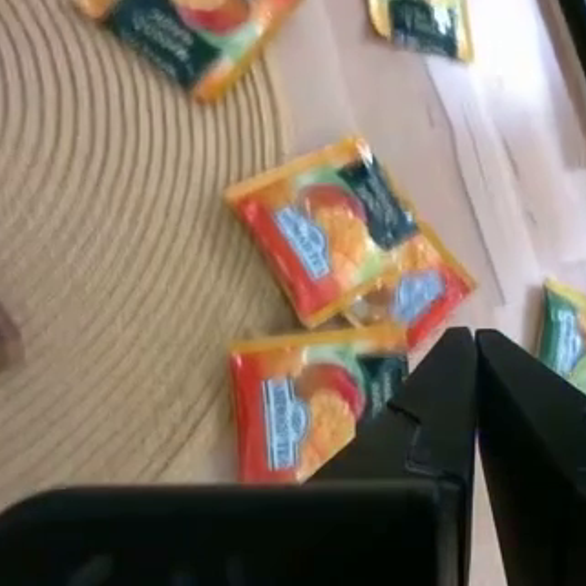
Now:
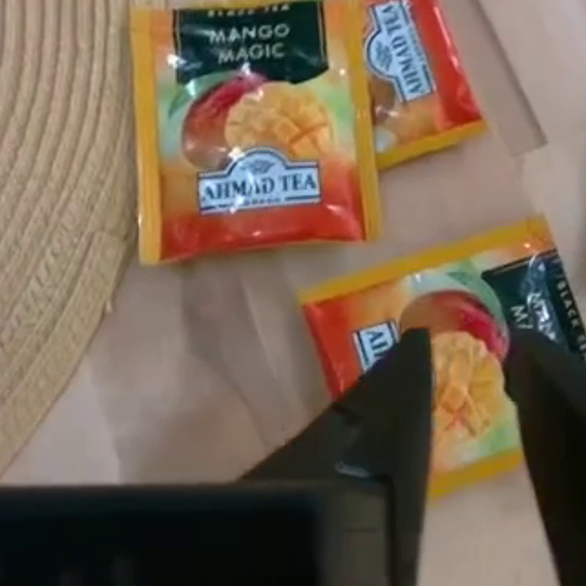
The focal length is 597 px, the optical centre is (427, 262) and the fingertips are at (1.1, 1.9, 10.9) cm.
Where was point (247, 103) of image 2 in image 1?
[362, 247]
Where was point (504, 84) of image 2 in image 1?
[485, 264]
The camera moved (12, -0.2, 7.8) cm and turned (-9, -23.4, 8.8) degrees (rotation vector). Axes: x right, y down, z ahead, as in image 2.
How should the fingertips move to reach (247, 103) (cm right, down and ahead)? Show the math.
In image 1: (362, 247)
Lens distortion: small
Corrected for the turn = (362, 247) rotated by (9, 23.4, -8.8) degrees = (603, 140)
Parallax in x = 603 − 247 = 356 px
Pixels from centre = 603 − 427 = 176 px
Depth = (focal length × move right − pixels from centre × move ahead) ÷ parallax = (597 × 12 − 176 × 7.8) ÷ 356 = (7164 − 1372.8) ÷ 356 = 5791.2 ÷ 356 = 16.3 cm
Right of the camera = (x − centre x) × depth ÷ focal length = (247 − 427) × 16.3 ÷ 597 = -4.9 cm
Down from the camera = (y − centre y) × depth ÷ focal length = (103 − 262) × 16.3 ÷ 597 = -4.3 cm
Offset = (right, down, depth) − fingertips = (-4.9, -4.3, 16.3) − (1.1, 1.9, 10.9) = (-6.0, -6.2, 5.4) cm
Between the fingers? no
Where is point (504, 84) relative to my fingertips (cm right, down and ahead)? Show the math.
In image 1: (485, 264)
Lens distortion: small
Corrected for the turn = (485, 264) rotated by (9, 23.4, -8.8) degrees = (751, 131)
Parallax in x = 751 − 504 = 247 px
Pixels from centre = 751 − 427 = 324 px
Depth = (focal length × move right − pixels from centre × move ahead) ÷ parallax = (597 × 12 − 324 × 7.8) ÷ 247 = (7164 − 2527.2) ÷ 247 = 4636.8 ÷ 247 = 18.8 cm
Right of the camera = (x − centre x) × depth ÷ focal length = (504 − 427) × 18.8 ÷ 597 = 2.4 cm
Down from the camera = (y − centre y) × depth ÷ focal length = (84 − 262) × 18.8 ÷ 597 = -5.6 cm
Offset = (right, down, depth) − fingertips = (2.4, -5.6, 18.8) − (1.1, 1.9, 10.9) = (1.3, -7.5, 7.9) cm
Between the fingers? no
